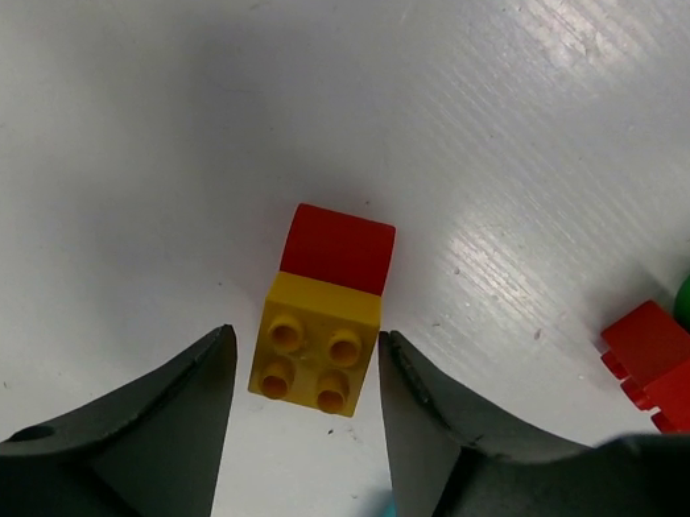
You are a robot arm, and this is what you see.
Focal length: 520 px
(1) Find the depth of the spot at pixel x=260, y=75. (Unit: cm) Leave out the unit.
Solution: 15.0
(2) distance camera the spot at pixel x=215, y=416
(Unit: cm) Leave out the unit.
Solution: 12.2
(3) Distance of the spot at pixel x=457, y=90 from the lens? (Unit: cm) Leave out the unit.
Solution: 14.8
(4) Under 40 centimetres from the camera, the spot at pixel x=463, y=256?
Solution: yes
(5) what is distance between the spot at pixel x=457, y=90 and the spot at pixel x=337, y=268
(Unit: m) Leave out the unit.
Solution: 0.060
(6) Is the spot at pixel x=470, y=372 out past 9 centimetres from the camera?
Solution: yes
